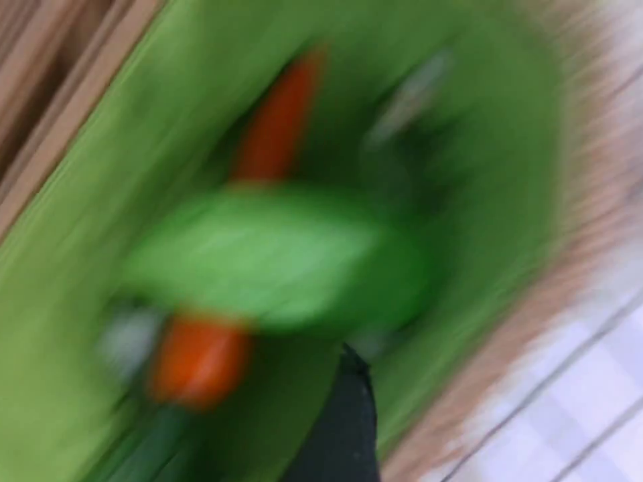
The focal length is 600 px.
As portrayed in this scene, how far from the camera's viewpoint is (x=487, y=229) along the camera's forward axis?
0.197m

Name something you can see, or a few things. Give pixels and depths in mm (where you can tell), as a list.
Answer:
- orange-red carrot (199, 355): 236 mm
- cucumber (280, 261)

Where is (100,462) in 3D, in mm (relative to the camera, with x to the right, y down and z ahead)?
(-99, 99, 269)

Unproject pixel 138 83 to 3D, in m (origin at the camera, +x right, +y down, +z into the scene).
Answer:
(-0.060, -0.052, 0.199)

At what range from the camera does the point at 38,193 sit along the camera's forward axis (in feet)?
0.643

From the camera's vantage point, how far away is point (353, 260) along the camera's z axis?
8.32 inches

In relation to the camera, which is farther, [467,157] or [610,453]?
[610,453]

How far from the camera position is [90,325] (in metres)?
0.263

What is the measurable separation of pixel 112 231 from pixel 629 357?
0.815ft

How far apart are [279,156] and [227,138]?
0.106 ft

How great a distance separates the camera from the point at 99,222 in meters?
0.234

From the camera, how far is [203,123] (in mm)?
244

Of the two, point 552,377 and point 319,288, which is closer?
point 319,288

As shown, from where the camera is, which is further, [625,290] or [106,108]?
[625,290]

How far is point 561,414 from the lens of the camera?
30.4cm

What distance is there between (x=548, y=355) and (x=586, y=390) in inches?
1.01

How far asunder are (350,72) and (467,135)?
0.058 meters

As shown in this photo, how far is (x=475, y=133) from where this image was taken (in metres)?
0.205
